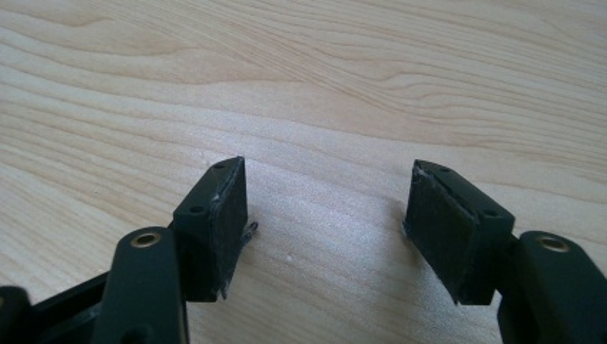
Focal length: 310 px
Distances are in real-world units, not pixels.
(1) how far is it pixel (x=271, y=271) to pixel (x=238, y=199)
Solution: 0.031 meters
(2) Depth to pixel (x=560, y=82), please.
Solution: 0.145 meters
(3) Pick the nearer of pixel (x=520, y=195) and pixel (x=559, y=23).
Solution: pixel (x=520, y=195)
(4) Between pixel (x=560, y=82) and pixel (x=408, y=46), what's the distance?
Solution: 0.072 meters
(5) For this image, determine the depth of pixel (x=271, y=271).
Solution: 0.102 meters
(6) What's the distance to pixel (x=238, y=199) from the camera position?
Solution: 0.084 meters
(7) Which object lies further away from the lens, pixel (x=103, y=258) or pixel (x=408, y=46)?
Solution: pixel (x=408, y=46)
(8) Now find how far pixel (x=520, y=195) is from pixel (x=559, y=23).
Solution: 0.113 meters
